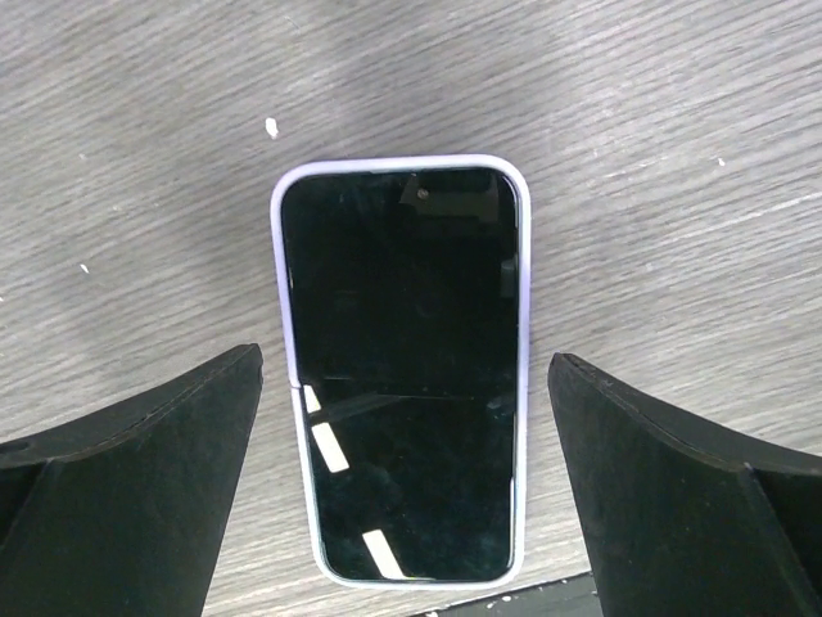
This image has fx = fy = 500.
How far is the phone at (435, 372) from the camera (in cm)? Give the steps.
True size ≈ 7.6 cm
Edges: (288, 372), (527, 372)
Apparent size = 527 - 288 = 239 px
Depth = focal length × true size / apparent size = 500 × 7.6 / 239 = 15.9 cm
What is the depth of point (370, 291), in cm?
15.3
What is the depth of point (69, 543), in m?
0.068
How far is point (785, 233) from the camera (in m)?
0.152
